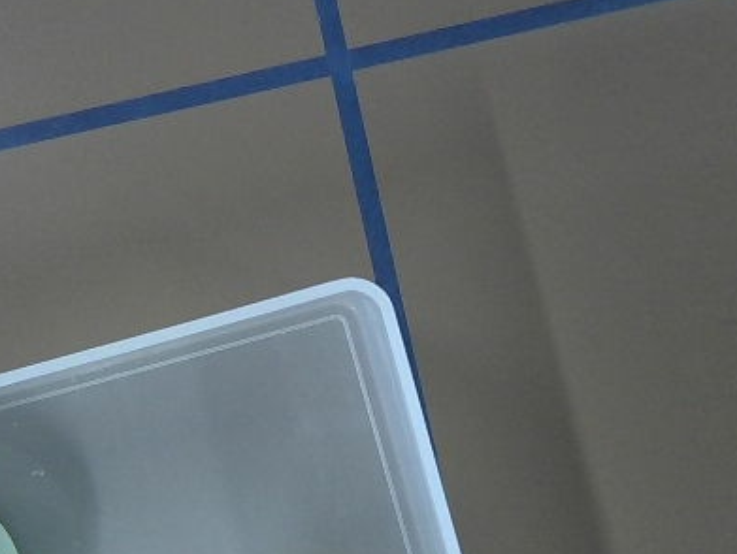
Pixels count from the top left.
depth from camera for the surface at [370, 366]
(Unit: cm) approximately 39.2 centimetres
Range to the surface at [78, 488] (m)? approximately 0.389 metres
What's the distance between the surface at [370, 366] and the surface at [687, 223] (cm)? approximately 15.4 centimetres
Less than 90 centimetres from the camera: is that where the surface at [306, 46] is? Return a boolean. true
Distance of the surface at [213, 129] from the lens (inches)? approximately 15.4 inches
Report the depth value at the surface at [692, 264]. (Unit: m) approximately 0.404 metres
